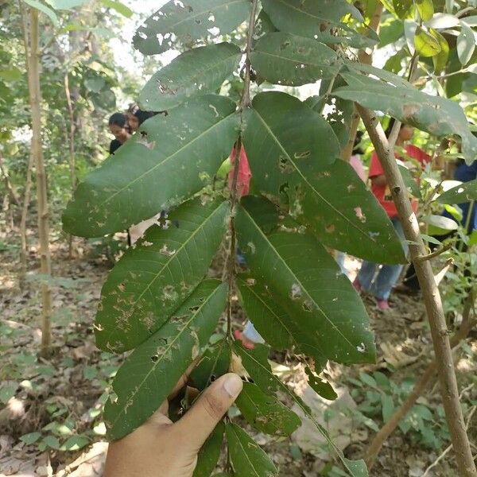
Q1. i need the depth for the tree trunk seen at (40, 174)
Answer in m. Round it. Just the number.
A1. 4.4

